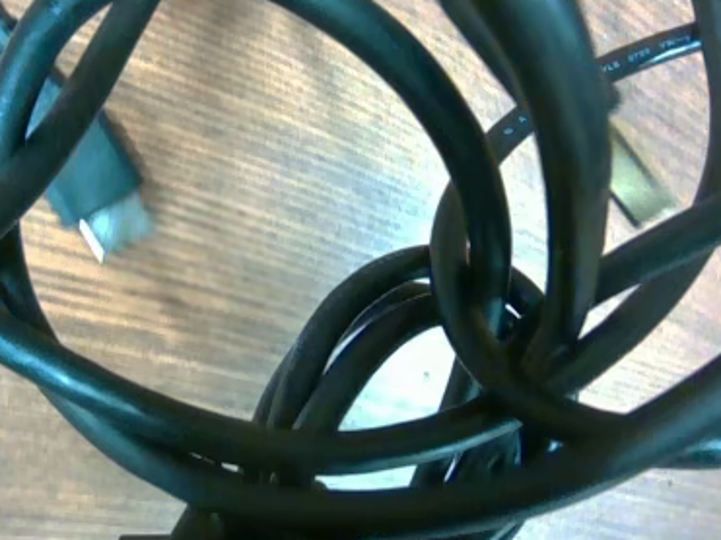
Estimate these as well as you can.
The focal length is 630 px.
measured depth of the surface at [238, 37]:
151 millimetres
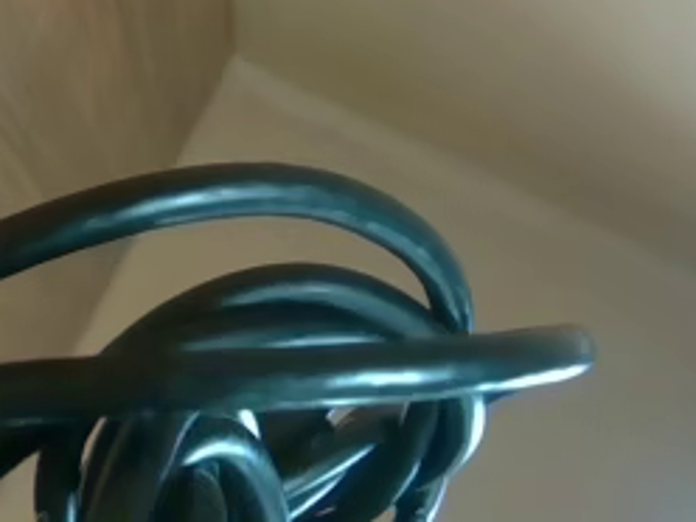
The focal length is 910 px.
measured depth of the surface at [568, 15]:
645 millimetres
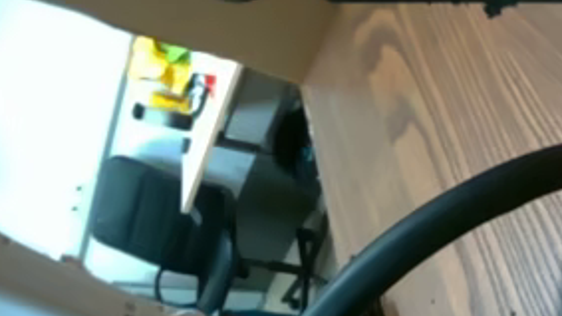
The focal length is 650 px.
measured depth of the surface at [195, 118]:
2468 millimetres
